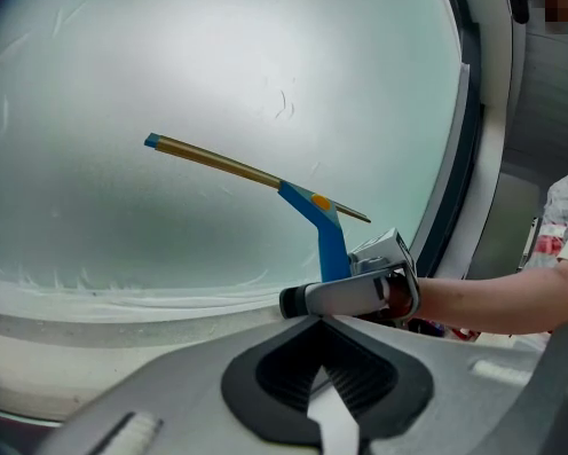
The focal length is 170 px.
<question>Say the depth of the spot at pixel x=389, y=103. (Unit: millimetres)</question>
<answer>250 mm</answer>
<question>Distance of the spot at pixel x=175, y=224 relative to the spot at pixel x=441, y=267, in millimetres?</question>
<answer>1774 mm</answer>
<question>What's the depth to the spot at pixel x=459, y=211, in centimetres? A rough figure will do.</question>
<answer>102 cm</answer>
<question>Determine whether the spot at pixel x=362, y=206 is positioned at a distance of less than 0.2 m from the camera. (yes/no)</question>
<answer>no</answer>
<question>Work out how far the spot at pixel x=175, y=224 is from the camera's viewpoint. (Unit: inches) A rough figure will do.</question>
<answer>6 in</answer>
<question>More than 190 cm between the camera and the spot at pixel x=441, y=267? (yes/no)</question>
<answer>no</answer>
